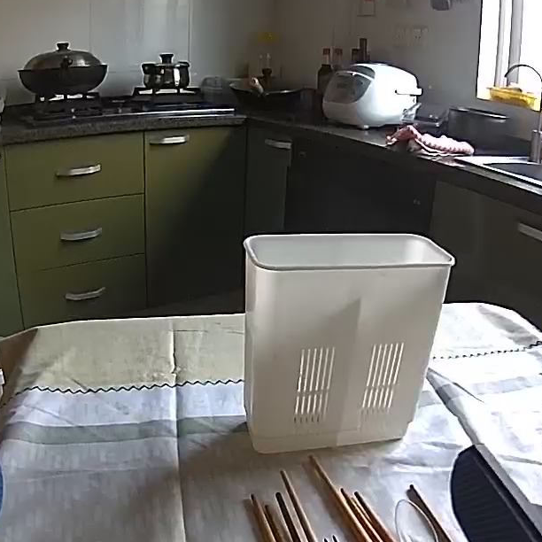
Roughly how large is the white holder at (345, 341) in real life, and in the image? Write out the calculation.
Real size ≈ 16.8 cm
Edge pixels: (348, 233), (348, 446)
Apparent size = 446 - 233 = 213 px
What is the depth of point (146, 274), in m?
1.984
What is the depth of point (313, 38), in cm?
216.0
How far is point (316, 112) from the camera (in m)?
1.939
